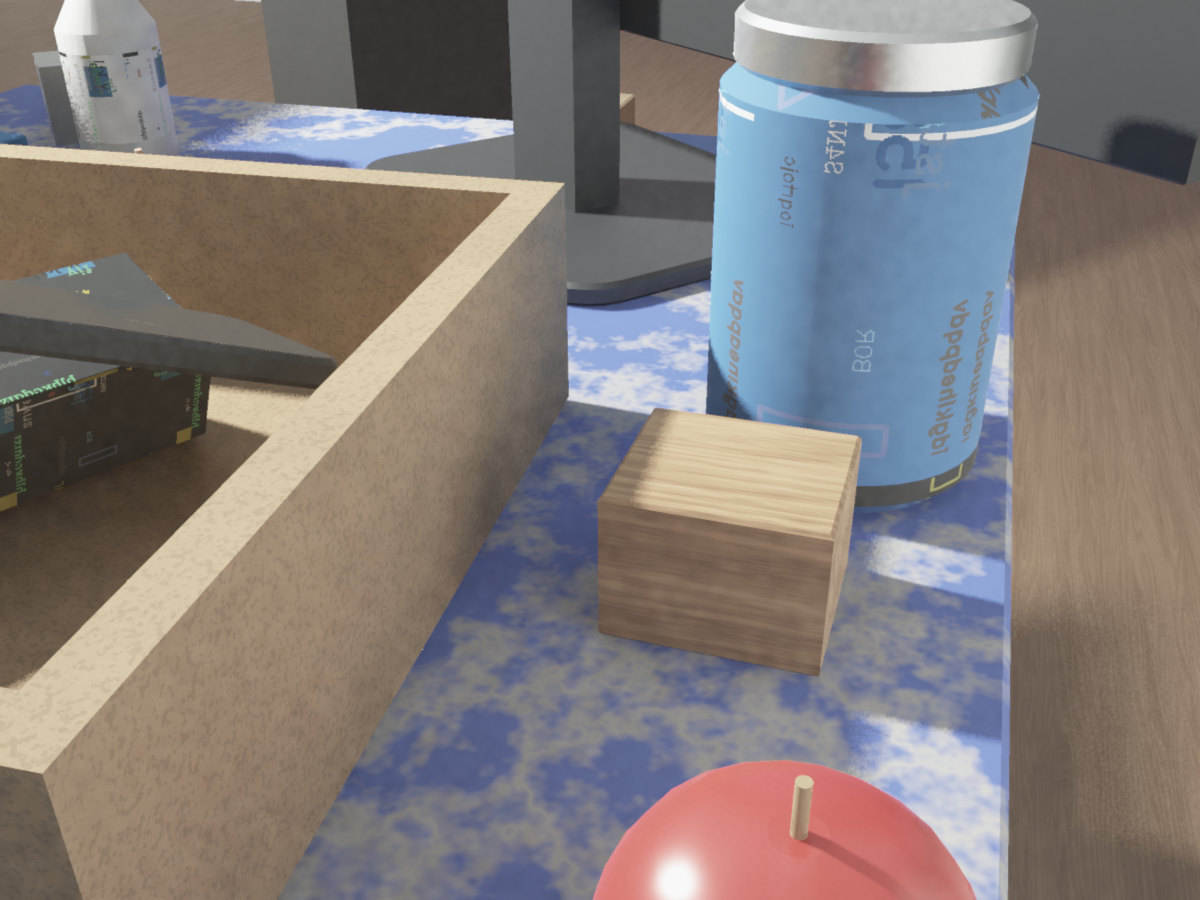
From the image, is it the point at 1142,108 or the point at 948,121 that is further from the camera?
the point at 1142,108

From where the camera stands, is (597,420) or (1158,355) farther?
(1158,355)

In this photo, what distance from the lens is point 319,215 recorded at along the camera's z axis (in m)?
0.386

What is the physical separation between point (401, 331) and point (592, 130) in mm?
292

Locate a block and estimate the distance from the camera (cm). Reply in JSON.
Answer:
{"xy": [728, 538], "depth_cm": 27.4}

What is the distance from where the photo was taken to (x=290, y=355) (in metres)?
0.296

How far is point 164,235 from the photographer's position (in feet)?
1.324

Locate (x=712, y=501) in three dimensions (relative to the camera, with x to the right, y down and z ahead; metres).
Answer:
(0.026, 0.012, 0.278)

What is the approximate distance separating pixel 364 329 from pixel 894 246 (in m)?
0.184

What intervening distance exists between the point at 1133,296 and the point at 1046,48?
2115 mm

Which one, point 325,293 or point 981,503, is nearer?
point 981,503

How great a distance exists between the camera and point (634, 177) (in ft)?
1.974

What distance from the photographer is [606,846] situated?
0.242m

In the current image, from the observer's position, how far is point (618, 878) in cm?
17.8

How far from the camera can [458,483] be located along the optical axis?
307 millimetres

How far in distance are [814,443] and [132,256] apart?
0.818ft

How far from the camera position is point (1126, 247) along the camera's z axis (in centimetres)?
249.9

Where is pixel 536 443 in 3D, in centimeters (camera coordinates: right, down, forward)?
(-2.0, -0.2, 37.7)
